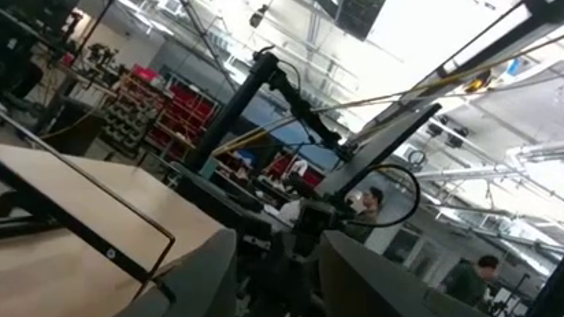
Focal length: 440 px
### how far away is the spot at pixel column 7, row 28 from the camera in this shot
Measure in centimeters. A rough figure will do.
350

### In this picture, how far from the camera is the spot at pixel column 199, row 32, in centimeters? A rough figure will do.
417

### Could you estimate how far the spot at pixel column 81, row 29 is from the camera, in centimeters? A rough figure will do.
401

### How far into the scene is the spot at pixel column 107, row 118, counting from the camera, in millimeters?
3796

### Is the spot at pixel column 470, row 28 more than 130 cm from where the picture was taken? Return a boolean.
True

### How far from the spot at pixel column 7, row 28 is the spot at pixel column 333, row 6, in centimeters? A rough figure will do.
267

